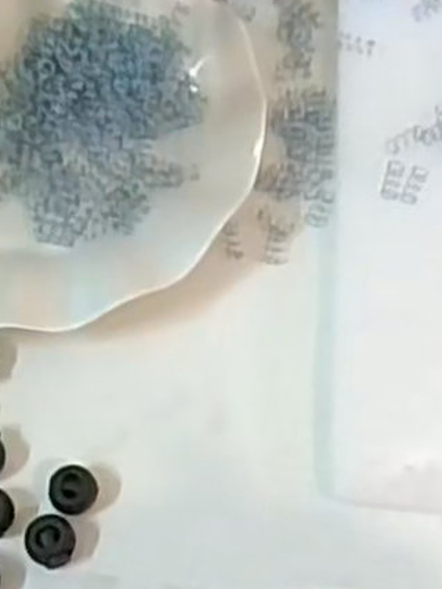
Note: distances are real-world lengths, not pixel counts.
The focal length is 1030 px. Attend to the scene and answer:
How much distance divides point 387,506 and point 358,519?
11 millimetres

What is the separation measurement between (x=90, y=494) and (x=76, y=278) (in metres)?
0.086

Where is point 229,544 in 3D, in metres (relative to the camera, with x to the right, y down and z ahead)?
(0.003, 0.090, 0.372)

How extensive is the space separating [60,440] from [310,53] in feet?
0.679

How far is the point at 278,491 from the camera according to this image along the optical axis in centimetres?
38.2

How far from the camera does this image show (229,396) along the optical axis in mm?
400

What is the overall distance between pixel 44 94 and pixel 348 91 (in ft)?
0.426

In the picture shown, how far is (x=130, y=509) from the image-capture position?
14.87 inches

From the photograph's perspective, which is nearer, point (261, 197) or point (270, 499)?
point (270, 499)

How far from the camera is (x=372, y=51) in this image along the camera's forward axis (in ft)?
1.497

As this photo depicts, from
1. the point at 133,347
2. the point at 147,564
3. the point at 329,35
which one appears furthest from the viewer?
the point at 329,35

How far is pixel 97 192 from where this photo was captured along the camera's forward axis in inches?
16.75

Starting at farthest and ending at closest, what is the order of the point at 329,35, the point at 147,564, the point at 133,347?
the point at 329,35 → the point at 133,347 → the point at 147,564

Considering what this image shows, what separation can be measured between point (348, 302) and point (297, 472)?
0.072 metres

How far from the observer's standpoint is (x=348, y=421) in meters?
0.392

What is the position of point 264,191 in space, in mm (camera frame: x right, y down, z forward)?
(18, -43, 435)

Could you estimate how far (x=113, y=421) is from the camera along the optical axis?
1.297 ft

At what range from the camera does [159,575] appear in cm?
36.6

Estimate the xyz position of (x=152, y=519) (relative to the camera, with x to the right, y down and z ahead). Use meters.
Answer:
(-0.025, 0.082, 0.376)

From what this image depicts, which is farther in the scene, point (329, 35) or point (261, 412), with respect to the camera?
point (329, 35)

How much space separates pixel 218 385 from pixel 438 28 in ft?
0.614

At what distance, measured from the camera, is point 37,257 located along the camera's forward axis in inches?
16.25

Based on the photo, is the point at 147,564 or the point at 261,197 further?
the point at 261,197
